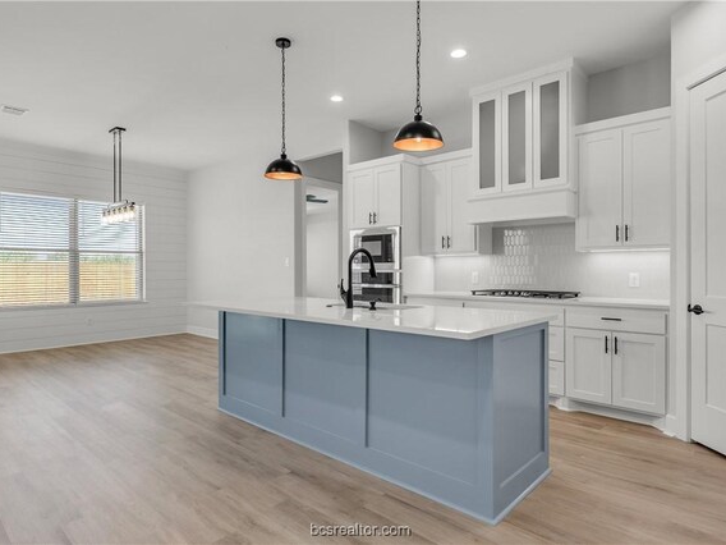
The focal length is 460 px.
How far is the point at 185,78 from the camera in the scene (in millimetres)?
4264

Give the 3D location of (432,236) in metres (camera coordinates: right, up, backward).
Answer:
(0.76, 0.40, -5.06)

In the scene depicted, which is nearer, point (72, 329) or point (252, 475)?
point (252, 475)

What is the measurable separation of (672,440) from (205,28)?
172 inches

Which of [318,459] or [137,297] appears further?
[137,297]

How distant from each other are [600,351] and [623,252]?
0.97m

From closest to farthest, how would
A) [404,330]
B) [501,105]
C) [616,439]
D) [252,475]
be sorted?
[404,330] < [252,475] < [616,439] < [501,105]

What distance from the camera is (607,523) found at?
2096 millimetres

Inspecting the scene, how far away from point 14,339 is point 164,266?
233 centimetres

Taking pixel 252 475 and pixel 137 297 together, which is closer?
pixel 252 475

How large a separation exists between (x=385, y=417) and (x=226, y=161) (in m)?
6.02

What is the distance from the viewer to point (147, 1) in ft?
10.00

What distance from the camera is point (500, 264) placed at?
4832mm

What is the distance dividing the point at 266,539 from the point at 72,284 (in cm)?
636

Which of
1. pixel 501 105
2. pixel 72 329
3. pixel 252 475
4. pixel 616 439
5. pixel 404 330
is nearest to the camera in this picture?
pixel 404 330

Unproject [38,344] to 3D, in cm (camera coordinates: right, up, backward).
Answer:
(-457, -102, -652)

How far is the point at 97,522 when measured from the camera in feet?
6.92

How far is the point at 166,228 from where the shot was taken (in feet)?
26.1

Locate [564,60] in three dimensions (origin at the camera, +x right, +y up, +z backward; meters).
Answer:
(1.67, 1.76, -3.87)

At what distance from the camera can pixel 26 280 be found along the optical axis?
6466 mm

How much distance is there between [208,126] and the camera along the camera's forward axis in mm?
5673

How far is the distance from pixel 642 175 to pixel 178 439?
393cm

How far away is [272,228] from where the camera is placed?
6.82 m
